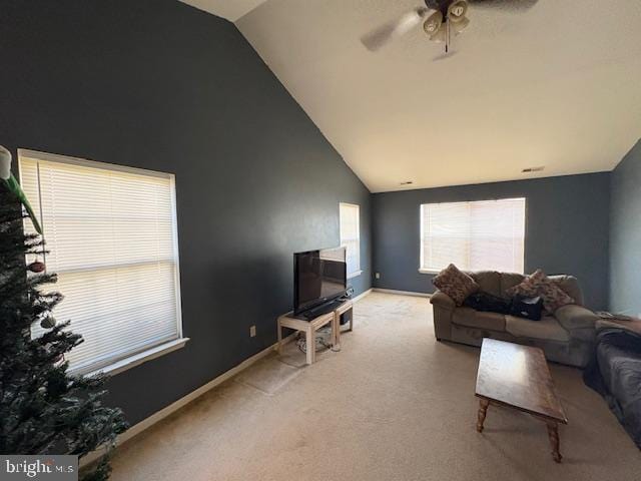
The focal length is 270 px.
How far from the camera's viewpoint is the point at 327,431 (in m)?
1.97

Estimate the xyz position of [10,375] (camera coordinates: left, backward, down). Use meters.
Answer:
(1.11, -0.96, 0.48)

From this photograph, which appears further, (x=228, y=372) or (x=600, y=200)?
(x=600, y=200)

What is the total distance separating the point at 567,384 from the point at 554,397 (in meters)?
1.17

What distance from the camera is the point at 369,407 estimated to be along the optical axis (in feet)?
7.30

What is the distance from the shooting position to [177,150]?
2248mm

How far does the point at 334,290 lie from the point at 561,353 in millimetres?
2531

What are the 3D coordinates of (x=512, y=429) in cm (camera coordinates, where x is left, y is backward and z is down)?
(-139, -194, 137)

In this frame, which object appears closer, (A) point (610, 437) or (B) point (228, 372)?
(A) point (610, 437)

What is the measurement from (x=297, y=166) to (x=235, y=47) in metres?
1.46

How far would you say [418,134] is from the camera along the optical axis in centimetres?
384

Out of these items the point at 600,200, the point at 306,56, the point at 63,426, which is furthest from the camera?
the point at 600,200

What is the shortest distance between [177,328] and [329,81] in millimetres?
3122

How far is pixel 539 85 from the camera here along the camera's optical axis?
2.82 meters

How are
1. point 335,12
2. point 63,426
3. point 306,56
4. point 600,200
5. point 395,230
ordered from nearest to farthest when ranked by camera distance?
point 63,426
point 335,12
point 306,56
point 600,200
point 395,230

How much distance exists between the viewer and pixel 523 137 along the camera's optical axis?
3.59 metres

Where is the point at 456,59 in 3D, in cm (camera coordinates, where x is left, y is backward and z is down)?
(-136, -269, -181)

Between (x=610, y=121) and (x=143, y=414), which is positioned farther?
(x=610, y=121)

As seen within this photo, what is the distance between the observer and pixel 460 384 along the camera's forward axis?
2527 millimetres

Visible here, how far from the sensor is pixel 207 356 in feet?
8.22

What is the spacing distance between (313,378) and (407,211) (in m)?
4.17

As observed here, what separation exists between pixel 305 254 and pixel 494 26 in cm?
274

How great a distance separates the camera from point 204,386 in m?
2.47
